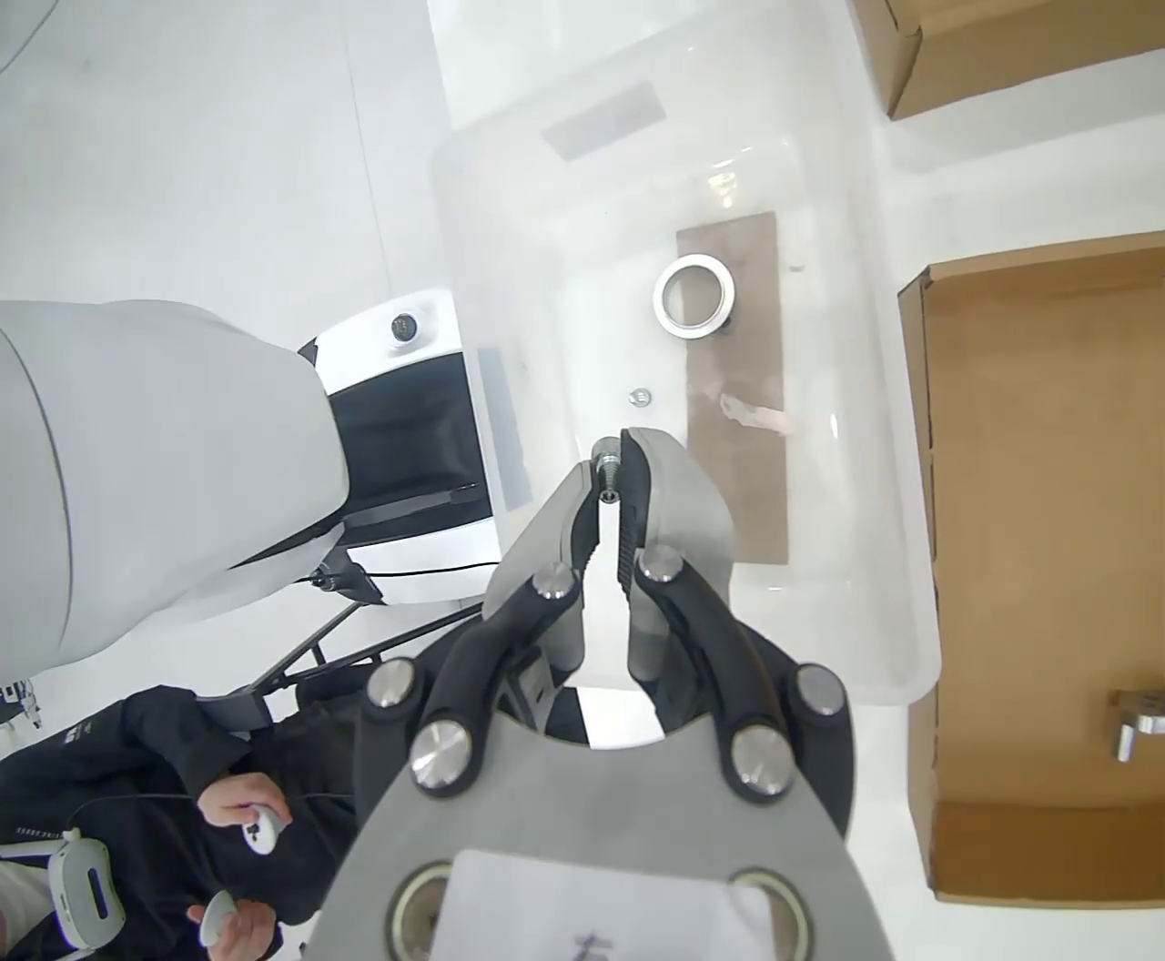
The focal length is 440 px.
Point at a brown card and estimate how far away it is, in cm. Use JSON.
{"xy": [743, 490], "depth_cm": 28.0}
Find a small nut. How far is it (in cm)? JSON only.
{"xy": [638, 396], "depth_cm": 29.4}
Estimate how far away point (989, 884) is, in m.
0.202
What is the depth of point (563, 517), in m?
0.106
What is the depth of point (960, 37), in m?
0.169
